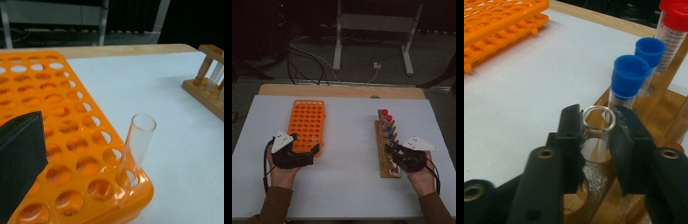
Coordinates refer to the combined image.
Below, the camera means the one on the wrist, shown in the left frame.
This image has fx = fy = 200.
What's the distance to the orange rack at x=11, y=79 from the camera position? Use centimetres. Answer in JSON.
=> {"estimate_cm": 23.0}
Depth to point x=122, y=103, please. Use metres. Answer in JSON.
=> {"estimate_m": 0.310}
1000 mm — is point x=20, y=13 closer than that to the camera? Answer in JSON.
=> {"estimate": false}
